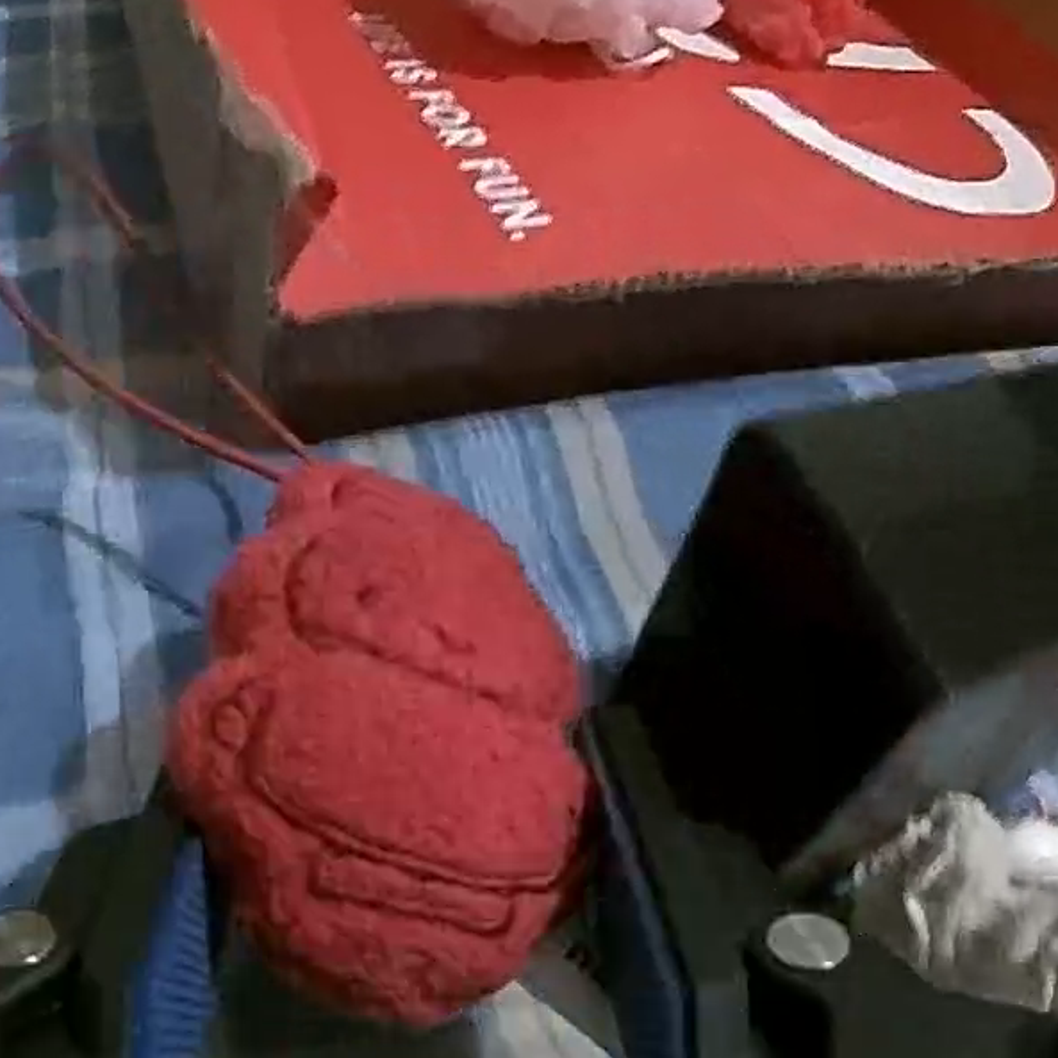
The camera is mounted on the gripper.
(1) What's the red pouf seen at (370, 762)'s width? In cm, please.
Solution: 3.8 cm
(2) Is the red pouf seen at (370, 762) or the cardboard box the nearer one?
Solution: the red pouf
